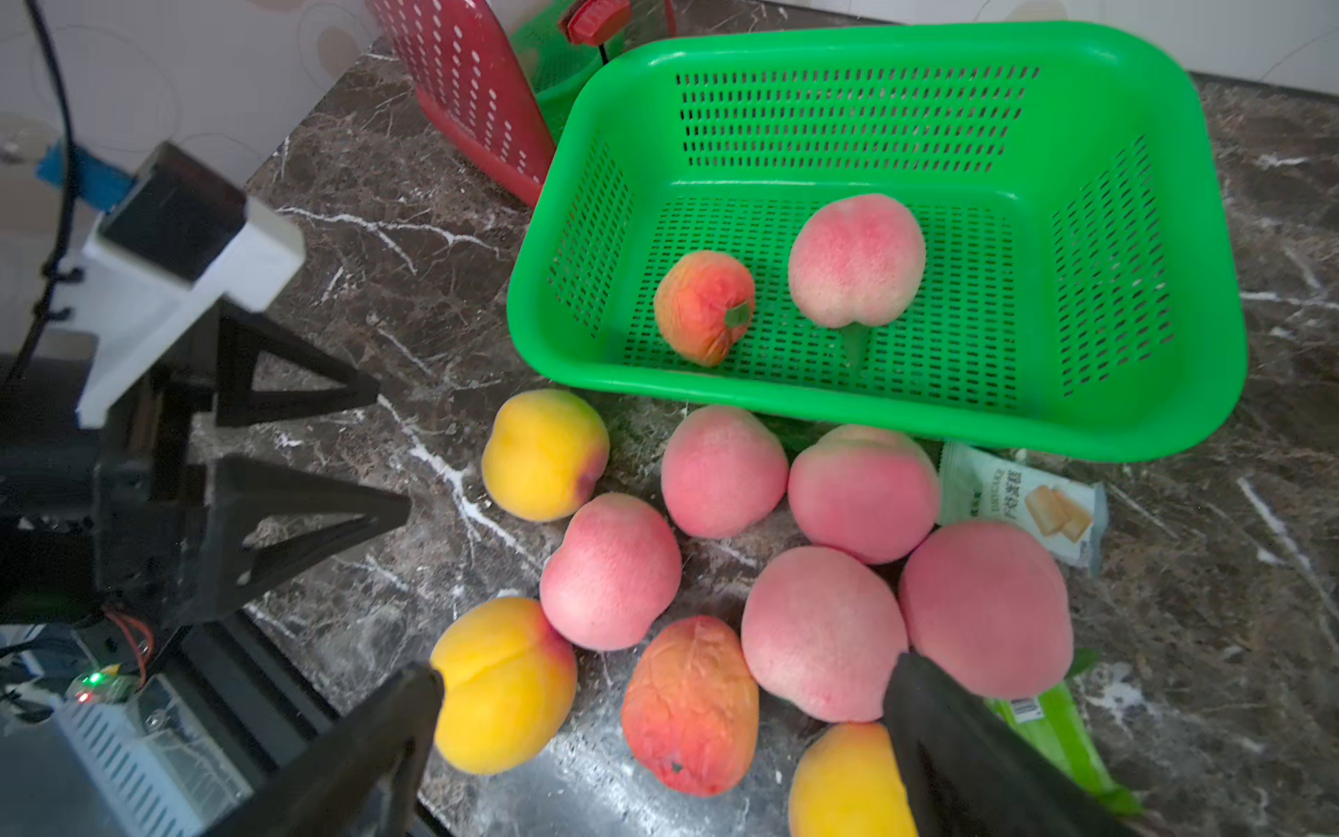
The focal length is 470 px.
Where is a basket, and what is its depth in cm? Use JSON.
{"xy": [1067, 341], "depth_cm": 30.0}
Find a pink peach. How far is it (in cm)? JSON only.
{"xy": [983, 597], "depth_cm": 21.4}
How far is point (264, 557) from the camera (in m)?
0.200
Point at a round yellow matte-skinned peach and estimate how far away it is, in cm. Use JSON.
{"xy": [504, 660], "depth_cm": 24.9}
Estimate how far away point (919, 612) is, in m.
0.234
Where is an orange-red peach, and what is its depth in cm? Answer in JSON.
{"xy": [690, 704], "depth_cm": 22.5}
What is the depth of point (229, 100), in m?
0.568
